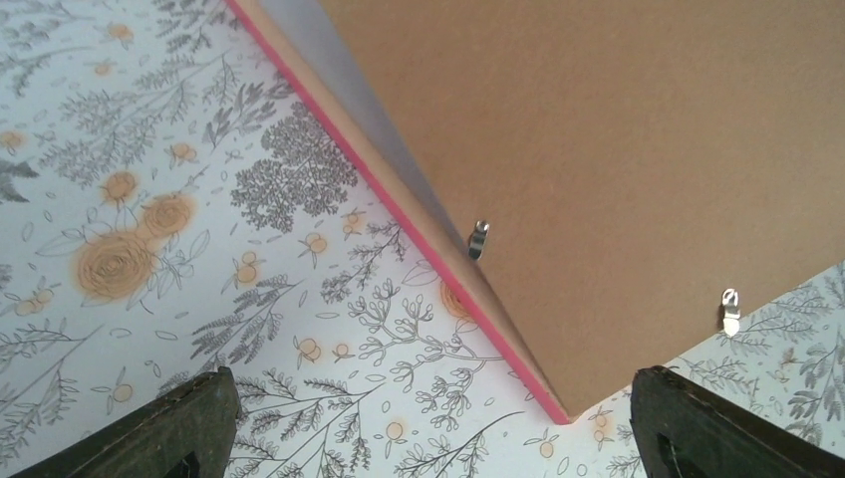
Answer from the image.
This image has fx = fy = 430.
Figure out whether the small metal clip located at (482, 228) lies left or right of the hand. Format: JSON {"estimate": "right"}
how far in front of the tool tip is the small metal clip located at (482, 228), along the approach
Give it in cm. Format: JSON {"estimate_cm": 15.7}
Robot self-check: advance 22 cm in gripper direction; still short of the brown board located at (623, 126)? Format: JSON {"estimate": false}
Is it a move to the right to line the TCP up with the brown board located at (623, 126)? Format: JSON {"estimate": true}
